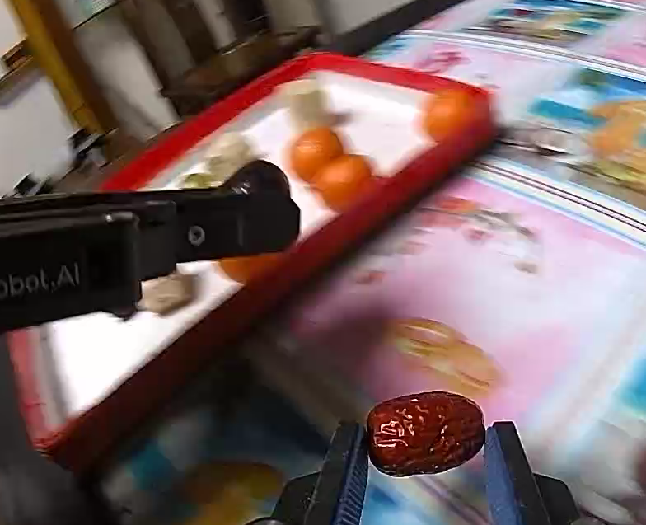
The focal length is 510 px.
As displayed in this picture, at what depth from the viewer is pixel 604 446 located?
142mm

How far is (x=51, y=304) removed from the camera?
88mm

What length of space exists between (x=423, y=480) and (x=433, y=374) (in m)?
0.044

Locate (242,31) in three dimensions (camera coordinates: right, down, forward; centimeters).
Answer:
(-34.2, -89.0, 181.7)

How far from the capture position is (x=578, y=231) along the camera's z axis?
213mm

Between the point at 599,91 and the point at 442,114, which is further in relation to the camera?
the point at 599,91

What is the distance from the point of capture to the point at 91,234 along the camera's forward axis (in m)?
0.094

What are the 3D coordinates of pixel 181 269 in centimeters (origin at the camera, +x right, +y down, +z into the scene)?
(-8.3, 0.3, 28.9)

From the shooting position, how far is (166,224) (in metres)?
0.131

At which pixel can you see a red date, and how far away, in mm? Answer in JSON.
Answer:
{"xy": [426, 433], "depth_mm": 112}

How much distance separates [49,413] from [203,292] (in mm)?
108

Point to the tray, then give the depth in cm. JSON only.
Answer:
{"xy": [376, 217], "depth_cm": 24.8}

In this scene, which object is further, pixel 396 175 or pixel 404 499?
pixel 396 175

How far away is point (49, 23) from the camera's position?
5.214 ft

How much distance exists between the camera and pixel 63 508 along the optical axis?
0.655ft

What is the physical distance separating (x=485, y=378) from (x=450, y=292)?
1.89 inches

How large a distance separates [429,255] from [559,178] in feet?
0.274

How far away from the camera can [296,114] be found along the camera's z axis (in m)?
0.338

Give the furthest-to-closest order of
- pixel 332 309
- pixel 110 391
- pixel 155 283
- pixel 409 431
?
1. pixel 155 283
2. pixel 332 309
3. pixel 110 391
4. pixel 409 431
